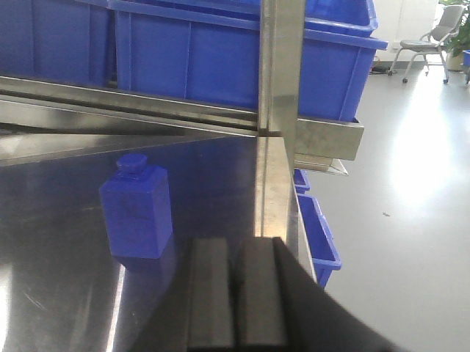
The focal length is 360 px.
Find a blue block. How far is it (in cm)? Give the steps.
Pixel: (134, 194)
Endpoints: (131, 154), (140, 257)
Apparent span = √((140 - 131)² + (257 - 154)²) = 103 px
Physical span ≈ 9.2 cm
Distance from the camera = focal length × physical span / apparent span = 360 × 9.2 / 103 = 32.2 cm
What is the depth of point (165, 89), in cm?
65.2
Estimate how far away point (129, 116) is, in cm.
61.6
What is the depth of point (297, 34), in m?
0.530
